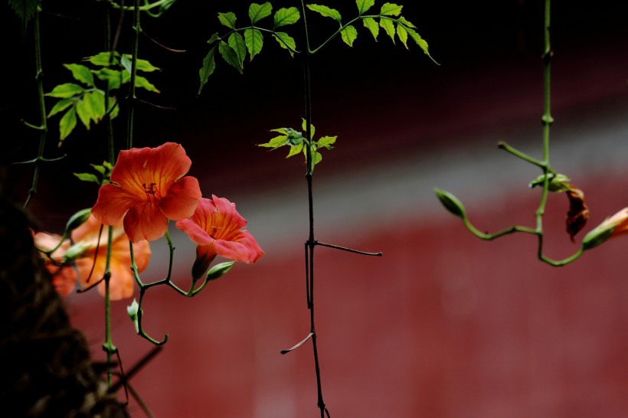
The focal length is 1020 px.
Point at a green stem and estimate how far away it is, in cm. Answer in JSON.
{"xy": [40, 111], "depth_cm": 73.5}
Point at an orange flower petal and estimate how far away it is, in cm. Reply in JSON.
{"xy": [181, 199], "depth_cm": 65.0}
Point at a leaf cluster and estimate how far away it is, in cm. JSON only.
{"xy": [91, 92], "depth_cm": 77.6}
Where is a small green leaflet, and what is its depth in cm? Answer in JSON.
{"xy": [207, 67], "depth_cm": 69.3}
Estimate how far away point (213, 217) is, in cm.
70.1
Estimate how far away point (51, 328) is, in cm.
57.2
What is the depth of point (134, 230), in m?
0.651
